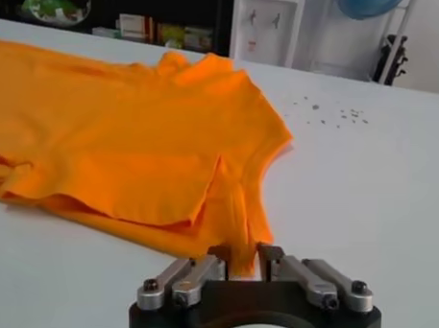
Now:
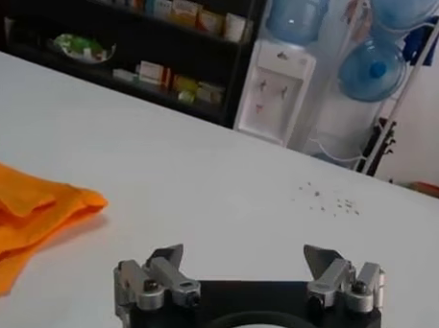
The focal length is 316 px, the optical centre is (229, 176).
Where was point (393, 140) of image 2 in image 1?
[405, 58]
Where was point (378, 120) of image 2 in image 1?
[387, 38]
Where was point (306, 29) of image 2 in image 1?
out of view
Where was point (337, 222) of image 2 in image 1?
[342, 134]
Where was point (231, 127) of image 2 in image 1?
hidden
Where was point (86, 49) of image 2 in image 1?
[58, 9]
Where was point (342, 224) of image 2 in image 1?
[348, 135]
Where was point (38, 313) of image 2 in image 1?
out of view
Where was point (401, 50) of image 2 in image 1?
out of view
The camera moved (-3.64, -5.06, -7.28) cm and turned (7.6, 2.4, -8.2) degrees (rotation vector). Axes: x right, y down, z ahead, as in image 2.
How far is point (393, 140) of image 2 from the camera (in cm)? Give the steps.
In image 1: (405, 58)
Lens distortion: small
Without the rotation = (405, 58) rotated by (-7.6, -2.4, 8.2) degrees = (394, 129)
Parallax in y = 129 - 140 = -11 px
Pixels from centre = 129 - 176 = -47 px
Depth = (focal length * move down - pixels from centre * move ahead) / parallax = (316 * (-5.06) - (-47) * (-7.28)) / (-11) = (-1598.96 - 342.16) / (-11) = -1941.12 / (-11) = 176.5 cm
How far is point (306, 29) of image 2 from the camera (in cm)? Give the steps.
In image 1: out of view, so can't triangulate
Depth ~ 146.1 cm
